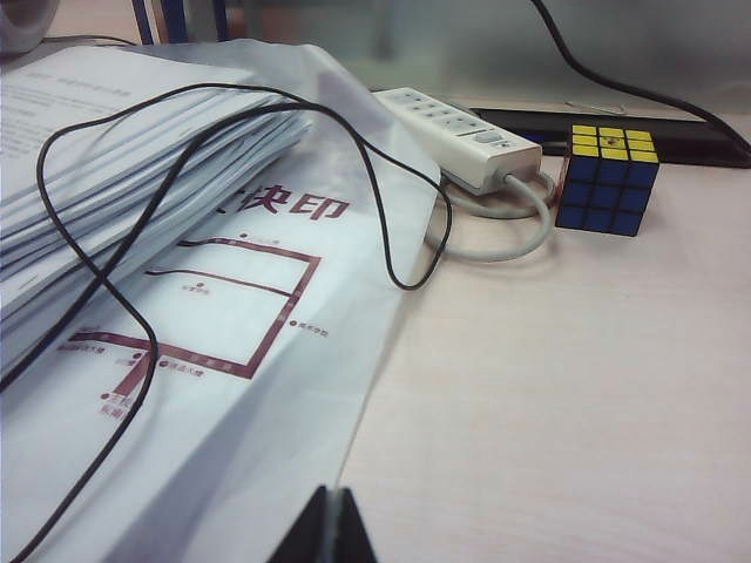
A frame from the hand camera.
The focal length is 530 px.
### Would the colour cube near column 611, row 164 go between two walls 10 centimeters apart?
Yes

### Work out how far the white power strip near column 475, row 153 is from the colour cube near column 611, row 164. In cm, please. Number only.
10

